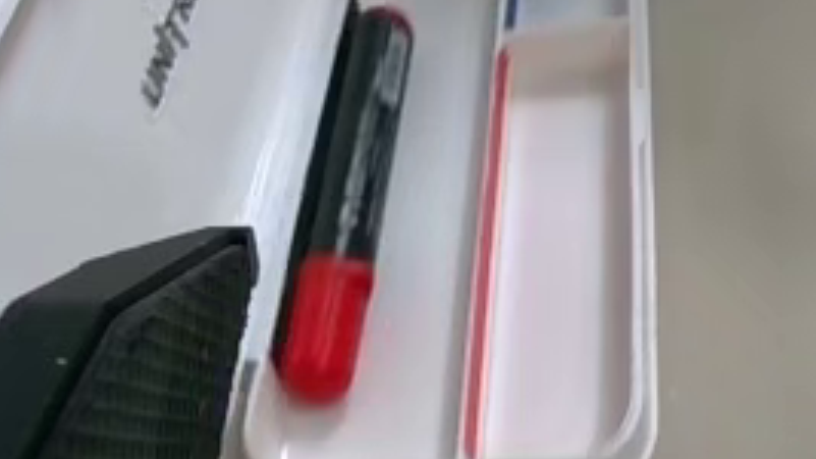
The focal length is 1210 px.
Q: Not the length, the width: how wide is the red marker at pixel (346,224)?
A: 1.6 centimetres
